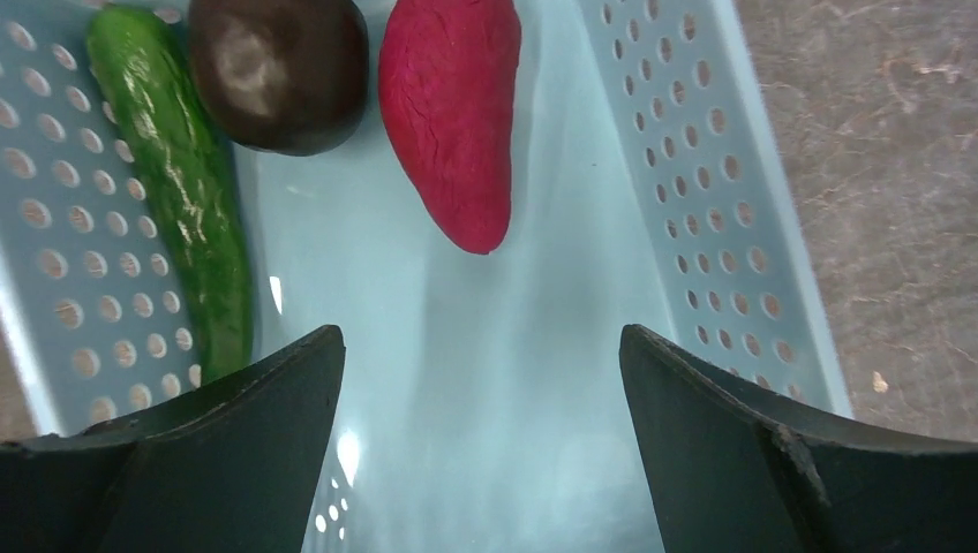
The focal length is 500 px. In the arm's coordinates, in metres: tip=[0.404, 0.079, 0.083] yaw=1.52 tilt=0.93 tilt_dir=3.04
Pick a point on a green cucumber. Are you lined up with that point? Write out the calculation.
Green cucumber: at (185, 169)
Going straight down, the gripper lands at: (472, 322)
Gap right in the image ≈ -0.107 m
Gap up in the image ≈ 0.058 m
Image right, in the arm's axes = (cos(yaw), sin(yaw)) = (cos(1.52), sin(1.52)) = (0.051, 0.999)
Image up, in the arm's axes = (-sin(yaw), cos(yaw)) = (-0.999, 0.051)
Move = gap right · image right + gap up · image up = -0.107 · (0.051, 0.999) + 0.058 · (-0.999, 0.051) = (-0.063, -0.104) m
Goal = tip + move = (0.404, 0.079) + (-0.063, -0.104) = (0.341, -0.025) m
Length of the move = √((-0.063)² + (-0.104)²) = 0.122 m
Lined up (within 0.02 m)? 0.122 ≥ 0.02, so no
